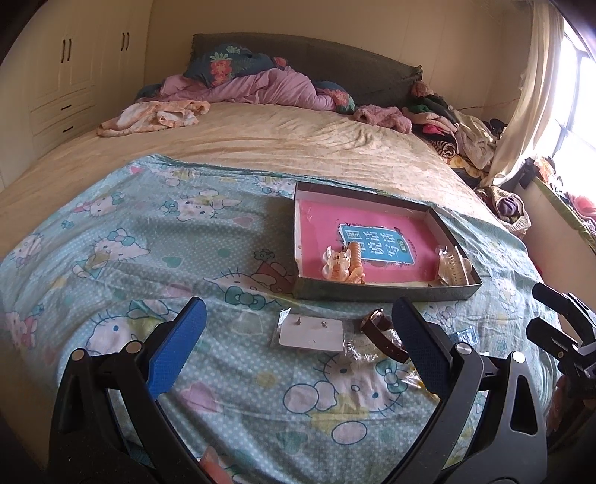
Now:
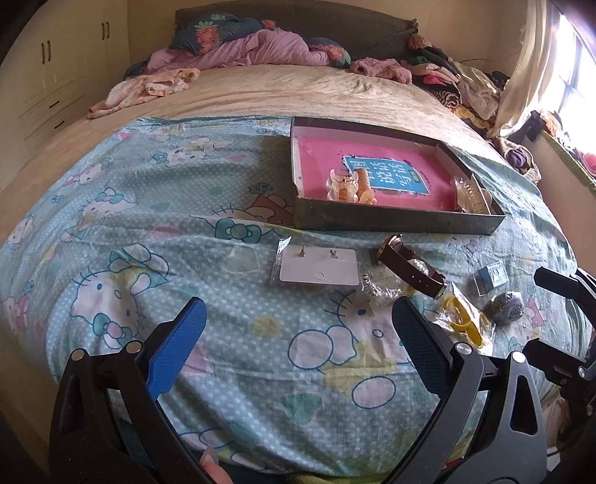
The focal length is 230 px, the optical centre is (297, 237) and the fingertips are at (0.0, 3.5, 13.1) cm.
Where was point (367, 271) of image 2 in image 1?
[350, 340]
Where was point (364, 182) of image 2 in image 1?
[356, 258]
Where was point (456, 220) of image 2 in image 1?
[435, 291]
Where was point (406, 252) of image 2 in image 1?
[385, 323]
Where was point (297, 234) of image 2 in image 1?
[295, 306]
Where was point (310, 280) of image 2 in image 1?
[303, 346]
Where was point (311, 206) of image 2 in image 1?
[309, 283]
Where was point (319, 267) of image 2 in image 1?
[312, 335]
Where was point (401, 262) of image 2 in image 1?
[378, 334]
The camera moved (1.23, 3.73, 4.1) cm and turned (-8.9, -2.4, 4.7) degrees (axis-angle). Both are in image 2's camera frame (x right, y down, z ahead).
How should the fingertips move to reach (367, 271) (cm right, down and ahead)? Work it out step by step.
Match in image 1: (350, 340)
Lens distortion: too large to triangulate
Estimated depth ≈ 18.6 cm
Right of the camera ≈ 5.8 cm
Down from the camera ≈ 2.9 cm
From the fingertips = (right, down, depth) - fingertips = (5.8, 2.9, 18.6) - (0.0, 3.5, 13.1) = (5.8, -0.6, 5.5) cm
Between the fingers? no
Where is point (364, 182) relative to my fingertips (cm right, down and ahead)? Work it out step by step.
Match in image 1: (356, 258)
Lens distortion: small
Without the rotation = (356, 258) rotated by (8.9, 2.4, -4.7) degrees = (366, 217)
Parallax in y = 217 - 182 = 35 px
Pixels from centre = 217 - 237 = -20 px
Depth = (focal length × move down - pixels from centre × move ahead) / parallax = (230 × 3.73 - (-20) × 4.1) / 35 = (857.9 - (-82)) / 35 = 939.9 / 35 = 26.9 cm
Right of the camera ≈ 8.2 cm
Down from the camera ≈ -6.8 cm
From the fingertips = (right, down, depth) - fingertips = (8.2, -6.8, 26.9) - (0.0, 3.5, 13.1) = (8.2, -10.3, 13.8) cm
Between the fingers? no
